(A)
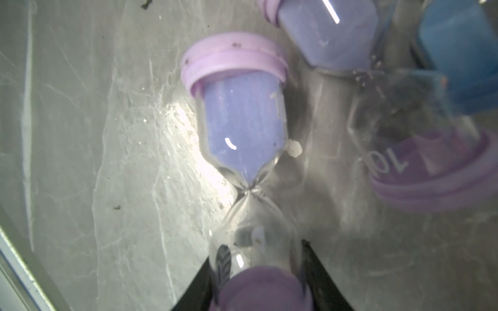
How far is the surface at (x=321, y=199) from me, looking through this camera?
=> Approximately 4.0 inches.
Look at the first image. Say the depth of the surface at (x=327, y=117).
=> Approximately 3.7 inches.
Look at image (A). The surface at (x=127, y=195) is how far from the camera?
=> Approximately 4.3 inches.
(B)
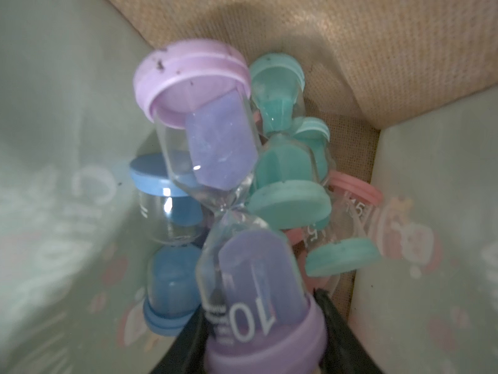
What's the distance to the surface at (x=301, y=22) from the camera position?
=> Approximately 3.5 inches.
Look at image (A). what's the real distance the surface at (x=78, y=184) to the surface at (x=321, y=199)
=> Approximately 6.0 inches.
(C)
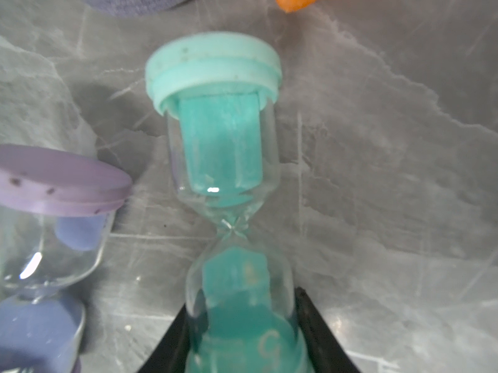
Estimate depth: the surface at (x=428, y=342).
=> Approximately 4.0 inches.
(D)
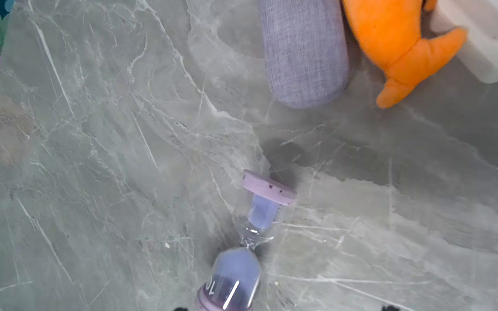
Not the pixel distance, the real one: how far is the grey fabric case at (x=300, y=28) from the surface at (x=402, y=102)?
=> Approximately 3.6 inches.
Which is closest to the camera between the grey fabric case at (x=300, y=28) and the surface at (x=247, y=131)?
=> The grey fabric case at (x=300, y=28).
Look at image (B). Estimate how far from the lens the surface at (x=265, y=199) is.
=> Approximately 3.8 inches.
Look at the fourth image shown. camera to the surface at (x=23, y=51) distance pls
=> Approximately 13.9 inches.
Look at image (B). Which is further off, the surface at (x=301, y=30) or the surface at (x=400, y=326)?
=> The surface at (x=400, y=326).
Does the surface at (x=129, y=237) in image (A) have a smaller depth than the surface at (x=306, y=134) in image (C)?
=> Nope.
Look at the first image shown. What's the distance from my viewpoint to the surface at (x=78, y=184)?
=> Approximately 4.4 inches.
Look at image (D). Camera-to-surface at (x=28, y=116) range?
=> Approximately 13.2 inches.
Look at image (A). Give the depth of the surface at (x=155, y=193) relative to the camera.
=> Approximately 4.3 inches.
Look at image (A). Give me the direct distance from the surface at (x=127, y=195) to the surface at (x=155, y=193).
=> Approximately 0.8 inches.
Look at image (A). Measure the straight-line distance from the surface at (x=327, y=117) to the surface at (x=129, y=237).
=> Approximately 5.5 inches.
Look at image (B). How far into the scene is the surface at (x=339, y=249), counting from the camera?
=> Approximately 4.4 inches.
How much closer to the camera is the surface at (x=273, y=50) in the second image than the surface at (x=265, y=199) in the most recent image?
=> 3.2 inches.
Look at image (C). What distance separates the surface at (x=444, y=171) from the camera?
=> Approximately 3.7 inches.
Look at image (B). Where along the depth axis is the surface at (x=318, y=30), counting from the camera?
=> Approximately 3.6 inches.
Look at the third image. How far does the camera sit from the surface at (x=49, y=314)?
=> Approximately 3.2 inches.
